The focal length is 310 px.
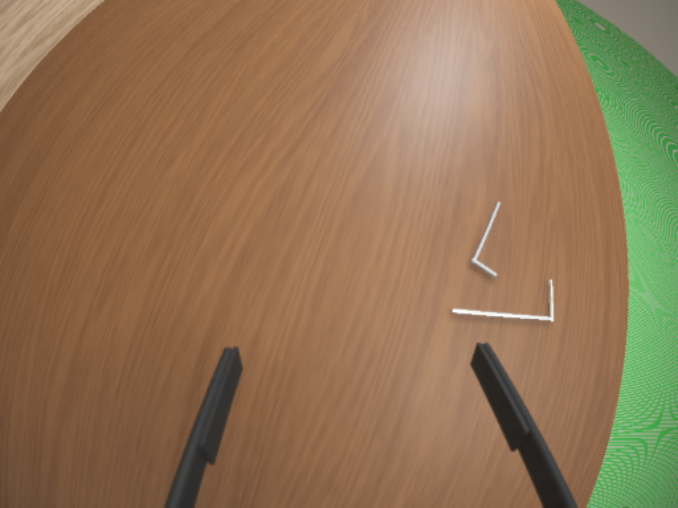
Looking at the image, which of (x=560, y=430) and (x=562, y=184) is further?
(x=562, y=184)

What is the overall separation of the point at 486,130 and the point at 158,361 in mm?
307

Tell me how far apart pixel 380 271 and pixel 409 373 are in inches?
2.56

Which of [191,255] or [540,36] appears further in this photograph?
[540,36]

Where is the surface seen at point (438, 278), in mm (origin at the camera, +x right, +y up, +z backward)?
(64, -16, -193)

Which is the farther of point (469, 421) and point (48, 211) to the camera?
point (48, 211)

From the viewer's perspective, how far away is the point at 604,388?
169 millimetres

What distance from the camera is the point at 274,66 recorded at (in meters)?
0.25

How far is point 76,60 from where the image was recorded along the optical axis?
271mm

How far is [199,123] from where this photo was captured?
226 millimetres

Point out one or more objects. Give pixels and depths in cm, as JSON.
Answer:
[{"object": "hex key", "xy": [482, 242], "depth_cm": 19.8}]

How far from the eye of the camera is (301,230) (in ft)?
0.65

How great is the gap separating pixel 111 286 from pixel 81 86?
0.918 feet

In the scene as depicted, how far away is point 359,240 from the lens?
0.20 metres

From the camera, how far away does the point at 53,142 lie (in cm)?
22.3

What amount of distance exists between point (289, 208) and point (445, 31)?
28.9cm

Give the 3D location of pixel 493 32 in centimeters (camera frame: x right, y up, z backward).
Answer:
(19.7, 28.4, -29.6)

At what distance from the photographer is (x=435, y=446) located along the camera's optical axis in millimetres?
160
